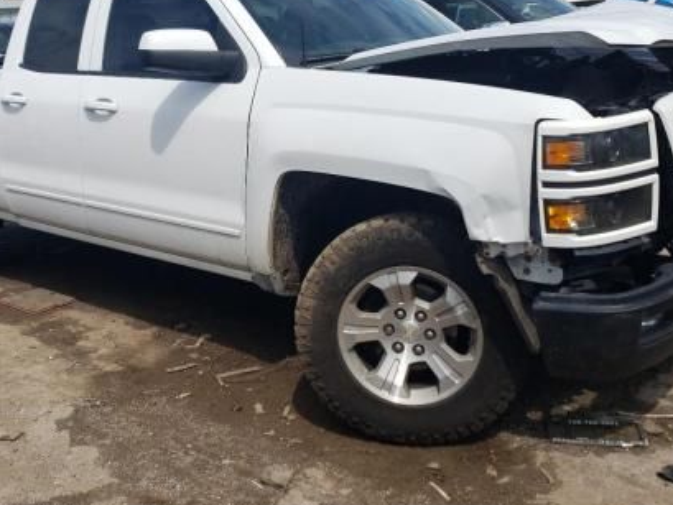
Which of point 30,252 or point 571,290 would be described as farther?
point 30,252

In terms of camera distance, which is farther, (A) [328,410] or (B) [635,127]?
(A) [328,410]

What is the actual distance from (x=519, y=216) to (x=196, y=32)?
1.56 m

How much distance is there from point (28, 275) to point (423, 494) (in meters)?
3.69

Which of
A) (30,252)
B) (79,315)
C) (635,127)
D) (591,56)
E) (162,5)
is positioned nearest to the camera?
(635,127)

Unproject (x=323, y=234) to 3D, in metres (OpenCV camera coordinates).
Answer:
(-0.06, -0.08, 3.87)

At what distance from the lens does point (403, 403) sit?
3439 mm

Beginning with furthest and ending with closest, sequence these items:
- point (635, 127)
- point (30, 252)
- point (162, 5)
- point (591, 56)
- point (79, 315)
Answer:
point (30, 252), point (79, 315), point (162, 5), point (591, 56), point (635, 127)

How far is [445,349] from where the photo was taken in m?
3.37

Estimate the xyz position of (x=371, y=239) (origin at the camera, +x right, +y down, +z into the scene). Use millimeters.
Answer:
(129, -50, 3373)

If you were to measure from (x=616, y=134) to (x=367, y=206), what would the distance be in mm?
1087

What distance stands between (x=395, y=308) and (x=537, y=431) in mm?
796

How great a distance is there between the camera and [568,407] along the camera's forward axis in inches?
151

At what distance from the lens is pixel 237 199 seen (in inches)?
150

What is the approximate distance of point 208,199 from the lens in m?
3.93

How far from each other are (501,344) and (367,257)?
22.7 inches

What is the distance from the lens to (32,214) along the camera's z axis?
4.93 m

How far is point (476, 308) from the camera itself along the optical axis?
3.23 meters

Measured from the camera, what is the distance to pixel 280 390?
4.07m

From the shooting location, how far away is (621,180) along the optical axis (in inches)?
117

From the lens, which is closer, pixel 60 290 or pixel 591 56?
pixel 591 56

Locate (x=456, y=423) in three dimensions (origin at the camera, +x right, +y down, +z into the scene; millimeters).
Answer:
(447, 638, 3395)

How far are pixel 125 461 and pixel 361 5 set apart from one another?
2.49m
